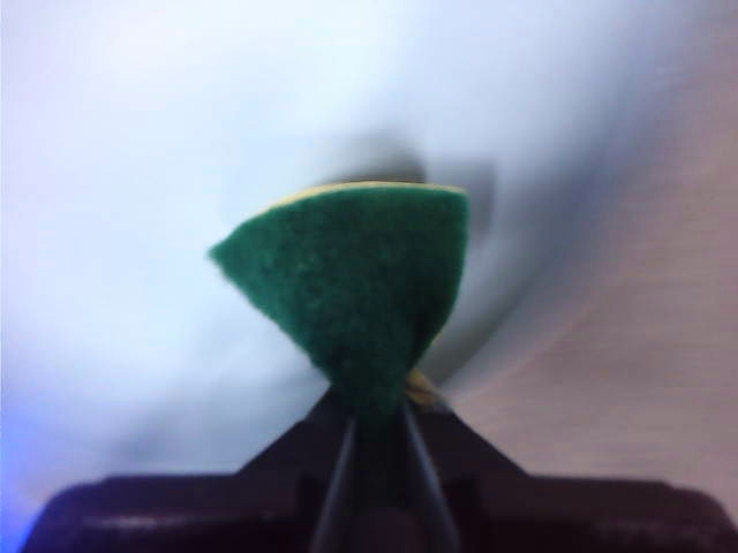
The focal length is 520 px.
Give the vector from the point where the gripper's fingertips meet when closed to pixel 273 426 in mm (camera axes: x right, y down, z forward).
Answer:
(-41, 35, 74)

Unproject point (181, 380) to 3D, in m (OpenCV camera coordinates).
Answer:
(-0.076, 0.041, 0.201)

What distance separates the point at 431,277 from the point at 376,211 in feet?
0.07

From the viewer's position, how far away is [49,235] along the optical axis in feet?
0.64

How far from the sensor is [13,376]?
7.54 inches

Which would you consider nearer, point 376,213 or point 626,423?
point 376,213

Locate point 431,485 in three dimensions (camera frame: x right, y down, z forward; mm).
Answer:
(8, 32, 79)

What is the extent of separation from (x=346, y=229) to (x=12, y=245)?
0.471ft

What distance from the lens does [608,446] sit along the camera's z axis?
229 millimetres

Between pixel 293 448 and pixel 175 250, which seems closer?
pixel 293 448

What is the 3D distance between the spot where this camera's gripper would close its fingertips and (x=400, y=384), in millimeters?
27

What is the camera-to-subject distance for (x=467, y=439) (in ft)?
0.30

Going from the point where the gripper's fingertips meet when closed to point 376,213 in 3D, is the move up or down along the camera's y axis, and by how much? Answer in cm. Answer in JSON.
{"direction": "up", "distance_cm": 4.1}

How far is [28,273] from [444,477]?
0.18m

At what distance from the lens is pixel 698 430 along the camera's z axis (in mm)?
238

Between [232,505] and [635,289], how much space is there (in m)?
0.22

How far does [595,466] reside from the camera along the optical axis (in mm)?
227

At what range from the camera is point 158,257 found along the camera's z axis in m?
0.20

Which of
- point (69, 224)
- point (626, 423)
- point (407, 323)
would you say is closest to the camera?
point (407, 323)

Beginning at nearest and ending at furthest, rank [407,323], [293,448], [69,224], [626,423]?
[293,448] → [407,323] → [69,224] → [626,423]

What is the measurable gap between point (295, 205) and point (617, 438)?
0.598 ft

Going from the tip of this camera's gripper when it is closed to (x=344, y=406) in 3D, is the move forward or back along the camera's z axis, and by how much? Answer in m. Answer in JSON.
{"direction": "back", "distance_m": 0.030}

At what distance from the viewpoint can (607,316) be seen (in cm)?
23.2

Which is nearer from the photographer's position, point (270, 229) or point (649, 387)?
point (270, 229)

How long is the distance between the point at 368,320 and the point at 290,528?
0.195 feet

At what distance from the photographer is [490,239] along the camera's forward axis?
0.22 m

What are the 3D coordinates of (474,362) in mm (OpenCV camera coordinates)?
(41, 37, 221)
